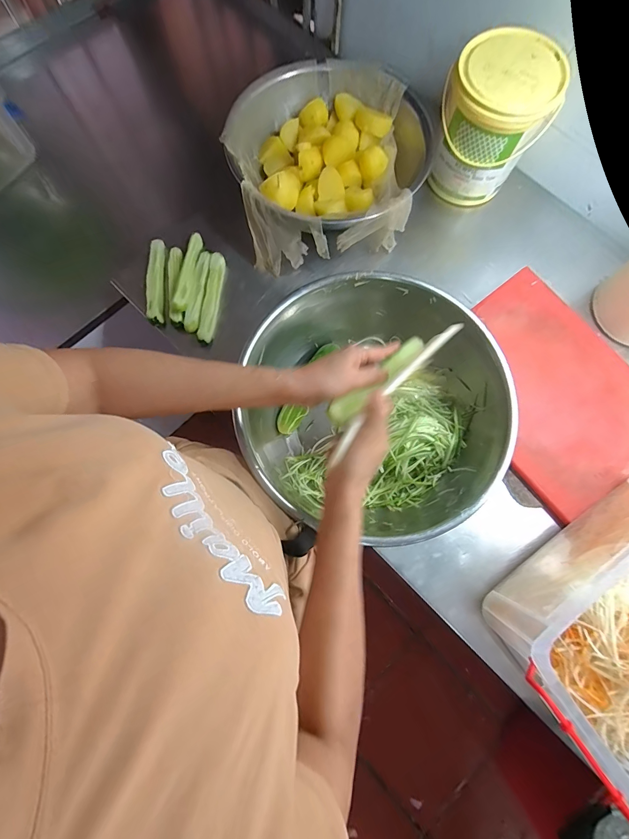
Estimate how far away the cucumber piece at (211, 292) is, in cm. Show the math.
Edge pixels: (220, 253), (204, 343)
Actual size ≈ 17.0 cm
Size in the image = √((220 − 204)² + (343 − 253)²) = 91 px
Focal length ≈ 360 px
Depth = focal length × actual size ÷ size in the image = 360 × 17.0 ÷ 91 = 67.3 cm
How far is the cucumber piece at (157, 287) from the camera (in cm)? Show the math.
Edge pixels: (157, 239), (154, 324)
Actual size ≈ 16.2 cm
Size in the image = √((157 − 154)² + (324 − 239)²) = 85 px
Depth = focal length × actual size ÷ size in the image = 360 × 16.2 ÷ 85 = 68.6 cm
